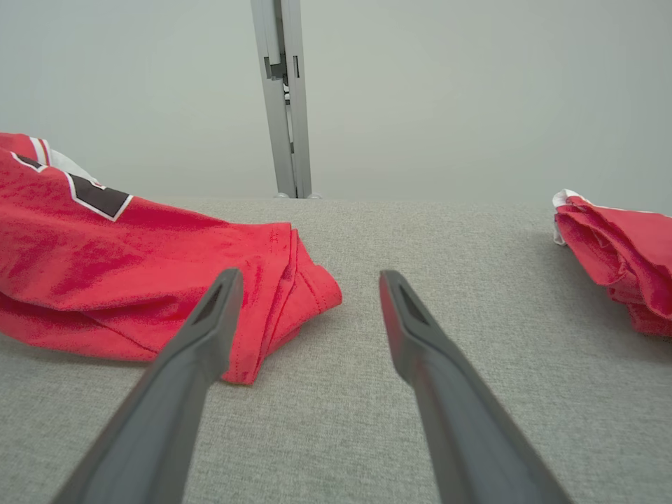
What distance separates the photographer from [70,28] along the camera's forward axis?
1.952ft

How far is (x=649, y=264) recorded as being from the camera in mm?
203

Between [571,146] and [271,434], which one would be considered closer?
[271,434]

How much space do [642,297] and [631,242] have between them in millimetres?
33

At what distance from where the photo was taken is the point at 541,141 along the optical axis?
0.633 m

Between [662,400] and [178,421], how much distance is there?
24.9cm

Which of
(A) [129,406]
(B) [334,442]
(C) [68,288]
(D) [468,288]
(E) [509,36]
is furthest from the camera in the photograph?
(E) [509,36]

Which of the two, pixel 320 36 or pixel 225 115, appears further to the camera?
pixel 225 115

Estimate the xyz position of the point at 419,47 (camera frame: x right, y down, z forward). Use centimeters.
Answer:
(13.5, -33.3, 57.3)

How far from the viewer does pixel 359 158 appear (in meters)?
0.686

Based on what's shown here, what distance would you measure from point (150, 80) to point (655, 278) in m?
0.779

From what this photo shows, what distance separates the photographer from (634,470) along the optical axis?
166 mm

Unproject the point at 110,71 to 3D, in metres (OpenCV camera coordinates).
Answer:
(-0.452, -0.365, 0.634)

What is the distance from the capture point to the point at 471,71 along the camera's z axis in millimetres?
584

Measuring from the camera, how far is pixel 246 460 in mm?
166

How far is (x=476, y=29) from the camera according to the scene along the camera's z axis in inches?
21.72

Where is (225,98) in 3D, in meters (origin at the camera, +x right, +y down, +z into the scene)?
(-0.215, -0.298, 0.645)

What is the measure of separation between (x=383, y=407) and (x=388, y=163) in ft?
1.844

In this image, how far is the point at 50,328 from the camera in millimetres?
205

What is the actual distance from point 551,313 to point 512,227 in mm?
124

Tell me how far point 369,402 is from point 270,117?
23.59 inches

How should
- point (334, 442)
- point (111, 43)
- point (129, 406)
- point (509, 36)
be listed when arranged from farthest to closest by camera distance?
1. point (111, 43)
2. point (509, 36)
3. point (334, 442)
4. point (129, 406)
